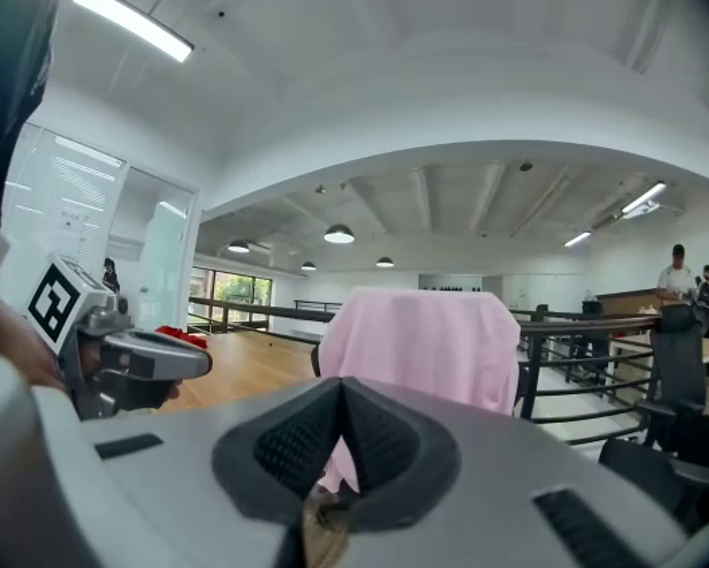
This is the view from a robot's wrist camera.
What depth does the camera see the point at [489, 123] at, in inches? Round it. Roughly 43 in from the viewpoint.
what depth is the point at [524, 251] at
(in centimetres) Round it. 511 cm, roughly.
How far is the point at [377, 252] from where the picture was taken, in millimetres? 6533 mm.
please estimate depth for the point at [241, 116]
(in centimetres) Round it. Roughly 225 cm.
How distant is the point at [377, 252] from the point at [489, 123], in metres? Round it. roughly 5.45 m
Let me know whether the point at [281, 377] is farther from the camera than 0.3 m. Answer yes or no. yes
